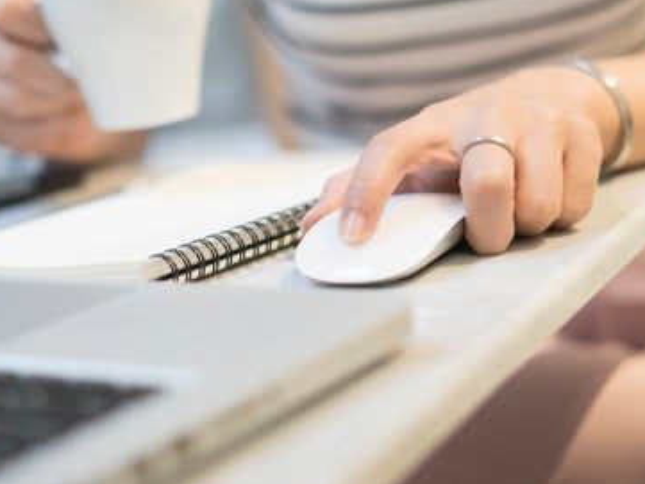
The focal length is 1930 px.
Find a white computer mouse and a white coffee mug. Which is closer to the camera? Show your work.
White computer mouse: at (388, 242), depth ≈ 82.1 cm
White coffee mug: at (133, 31), depth ≈ 102.0 cm
Compare the depths: 82.1 < 102.0
Answer: white computer mouse
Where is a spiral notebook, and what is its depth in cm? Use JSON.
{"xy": [165, 224], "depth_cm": 92.7}
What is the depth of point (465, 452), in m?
0.97
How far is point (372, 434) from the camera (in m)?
0.65
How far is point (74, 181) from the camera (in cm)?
116.1
